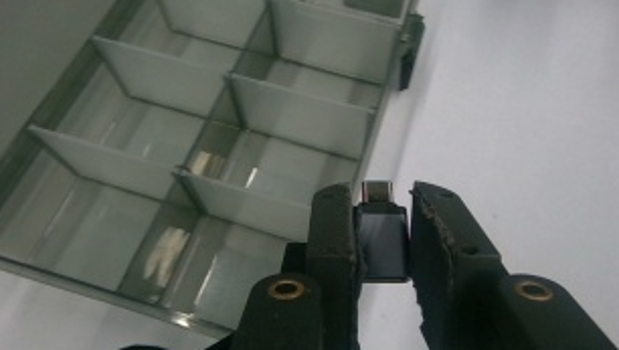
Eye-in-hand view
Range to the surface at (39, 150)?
7 inches

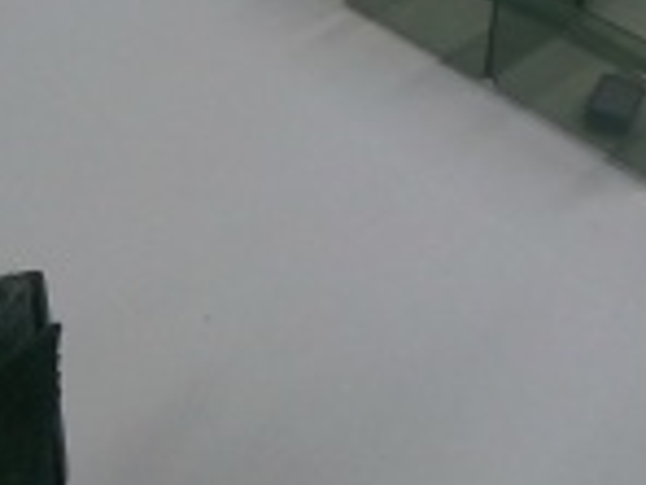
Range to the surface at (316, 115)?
11 inches

